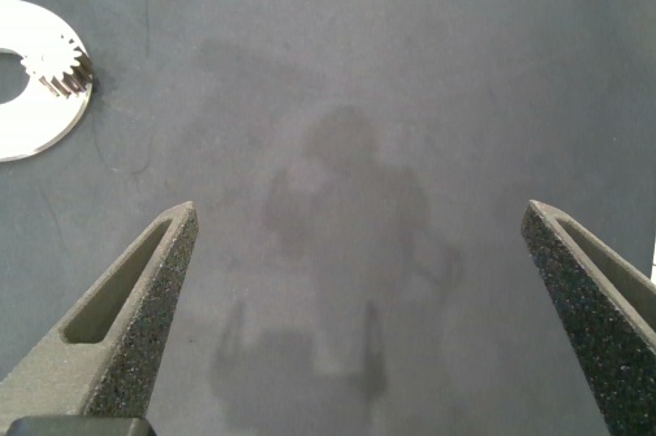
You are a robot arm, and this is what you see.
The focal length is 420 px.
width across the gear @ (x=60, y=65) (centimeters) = 4
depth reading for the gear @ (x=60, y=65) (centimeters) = 31
